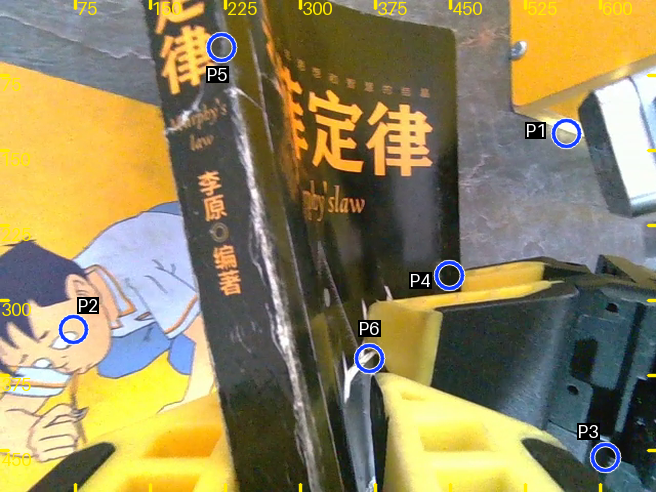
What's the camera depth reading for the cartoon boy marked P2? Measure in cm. The cartoon boy marked P2 sits about 11.5 cm away.
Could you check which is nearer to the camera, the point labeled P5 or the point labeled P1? Looks like the point labeled P5.
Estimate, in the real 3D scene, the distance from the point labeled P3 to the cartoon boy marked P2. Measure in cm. Roughly 15.4 cm in a straight line.
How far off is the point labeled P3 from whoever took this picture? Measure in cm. About 11.0 cm.
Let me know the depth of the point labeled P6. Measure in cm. About 14.4 cm.
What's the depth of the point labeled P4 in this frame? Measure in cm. I'd estimate 16.6 cm.
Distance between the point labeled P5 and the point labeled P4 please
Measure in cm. About 13.6 cm, straight-line.
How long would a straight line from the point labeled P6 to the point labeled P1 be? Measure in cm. Around 23.0 cm, point to point.
